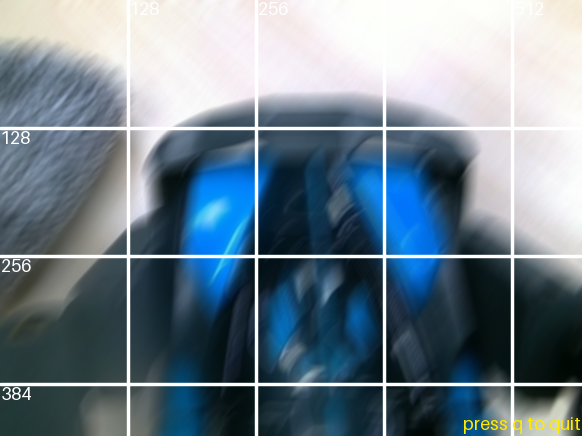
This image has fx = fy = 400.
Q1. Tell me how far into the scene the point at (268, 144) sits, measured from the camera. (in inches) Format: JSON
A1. {"estimate_in": 3.0}

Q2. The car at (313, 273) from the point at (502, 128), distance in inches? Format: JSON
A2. {"estimate_in": 3.8}

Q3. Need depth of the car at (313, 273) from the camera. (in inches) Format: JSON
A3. {"estimate_in": 2.9}

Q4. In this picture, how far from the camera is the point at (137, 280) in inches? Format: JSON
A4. {"estimate_in": 2.7}

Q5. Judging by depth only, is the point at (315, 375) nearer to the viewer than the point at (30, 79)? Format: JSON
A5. {"estimate": true}

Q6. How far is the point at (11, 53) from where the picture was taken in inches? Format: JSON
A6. {"estimate_in": 3.7}

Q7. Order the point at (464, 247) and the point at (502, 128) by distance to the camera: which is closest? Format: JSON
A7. {"estimate": "point at (464, 247)"}

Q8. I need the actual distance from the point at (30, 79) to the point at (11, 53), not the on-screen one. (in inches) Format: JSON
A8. {"estimate_in": 0.4}

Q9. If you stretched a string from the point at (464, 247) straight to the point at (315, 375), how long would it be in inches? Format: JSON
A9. {"estimate_in": 1.5}

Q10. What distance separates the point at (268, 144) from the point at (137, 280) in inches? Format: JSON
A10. {"estimate_in": 1.4}

